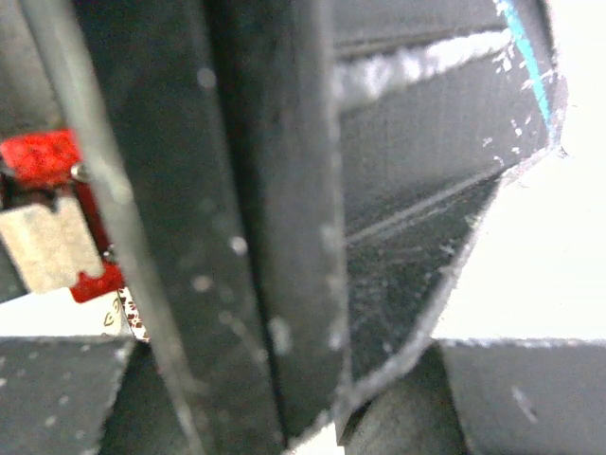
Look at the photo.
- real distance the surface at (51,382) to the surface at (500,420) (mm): 39
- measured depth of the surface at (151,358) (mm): 35
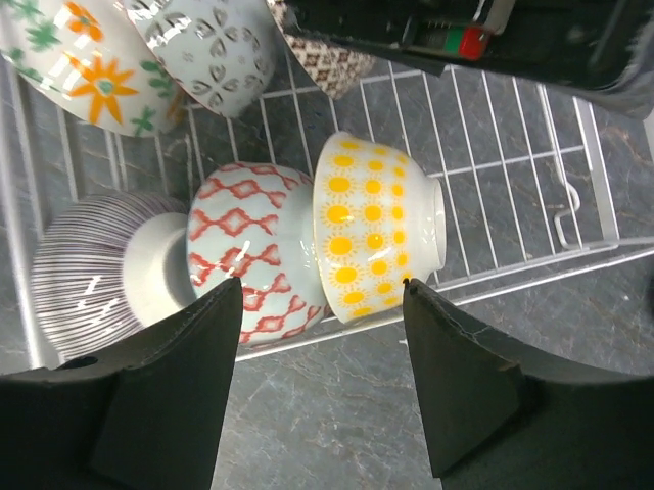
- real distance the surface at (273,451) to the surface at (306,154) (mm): 247
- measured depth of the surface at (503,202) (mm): 370
